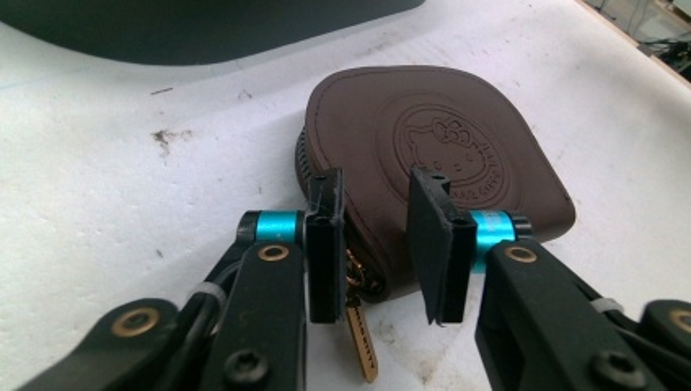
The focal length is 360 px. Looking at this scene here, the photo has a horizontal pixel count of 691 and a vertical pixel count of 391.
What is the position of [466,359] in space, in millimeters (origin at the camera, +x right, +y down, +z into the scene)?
(42, 56, 121)

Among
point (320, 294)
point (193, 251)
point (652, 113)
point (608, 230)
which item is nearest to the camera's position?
point (320, 294)

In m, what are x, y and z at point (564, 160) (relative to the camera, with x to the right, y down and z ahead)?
(0.132, -0.021, 0.212)

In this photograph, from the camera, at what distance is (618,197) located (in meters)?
0.21

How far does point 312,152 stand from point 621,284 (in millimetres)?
165

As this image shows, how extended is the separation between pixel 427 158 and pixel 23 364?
0.12 m

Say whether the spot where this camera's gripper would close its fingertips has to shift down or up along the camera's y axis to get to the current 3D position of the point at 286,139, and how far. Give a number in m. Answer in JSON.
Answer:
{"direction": "up", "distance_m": 0.030}

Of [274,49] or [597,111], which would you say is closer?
[274,49]

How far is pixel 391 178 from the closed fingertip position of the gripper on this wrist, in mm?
15

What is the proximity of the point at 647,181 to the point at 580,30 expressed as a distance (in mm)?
205

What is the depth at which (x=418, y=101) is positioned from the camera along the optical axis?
0.14 meters

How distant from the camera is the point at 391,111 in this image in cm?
13.4

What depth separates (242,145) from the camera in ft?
0.44

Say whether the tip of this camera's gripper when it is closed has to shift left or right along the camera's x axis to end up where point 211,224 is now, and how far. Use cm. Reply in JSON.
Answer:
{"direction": "left", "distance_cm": 5.3}

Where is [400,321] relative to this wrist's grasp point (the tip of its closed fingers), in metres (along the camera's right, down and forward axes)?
(0.009, 0.035, 0.006)

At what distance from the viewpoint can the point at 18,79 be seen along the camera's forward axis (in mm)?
117

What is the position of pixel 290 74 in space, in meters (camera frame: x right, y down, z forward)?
(-0.026, -0.057, 0.166)

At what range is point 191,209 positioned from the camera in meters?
0.12

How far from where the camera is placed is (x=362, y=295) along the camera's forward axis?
4.28 inches

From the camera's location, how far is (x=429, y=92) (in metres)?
0.15

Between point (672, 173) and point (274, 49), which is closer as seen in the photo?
point (274, 49)

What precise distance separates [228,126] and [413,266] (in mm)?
89

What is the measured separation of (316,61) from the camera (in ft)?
0.58

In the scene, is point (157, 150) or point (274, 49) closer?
point (157, 150)

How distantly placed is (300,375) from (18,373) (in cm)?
7.6

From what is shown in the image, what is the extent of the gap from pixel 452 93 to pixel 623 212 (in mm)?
138

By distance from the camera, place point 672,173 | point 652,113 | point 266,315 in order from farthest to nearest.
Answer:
point 652,113 → point 672,173 → point 266,315
